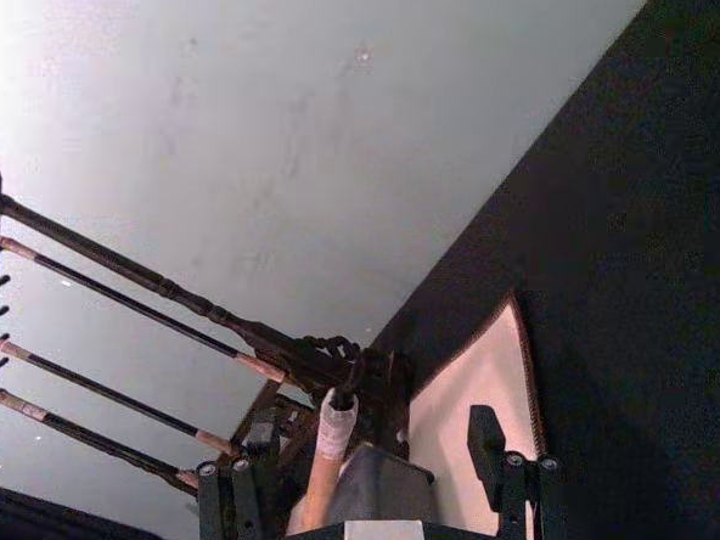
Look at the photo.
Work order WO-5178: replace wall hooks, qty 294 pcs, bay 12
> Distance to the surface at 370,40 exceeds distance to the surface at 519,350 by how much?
4.1 in.
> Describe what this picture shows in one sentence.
A tilted view past two black gripper jaws shows a wooden stick with a whitish wrapped end, a dark wooden stand with long rods, a pale panel with a brown edge, and a light wall beside a large dark area.
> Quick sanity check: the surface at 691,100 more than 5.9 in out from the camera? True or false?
True.
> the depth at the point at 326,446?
8.2 in.
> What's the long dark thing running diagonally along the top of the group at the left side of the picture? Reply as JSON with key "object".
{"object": "dark turned wooden post"}
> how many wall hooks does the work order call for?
294 pcs
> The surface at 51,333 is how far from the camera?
25.5 in.
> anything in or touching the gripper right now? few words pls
a light wooden stick between the jaws, contact unclear
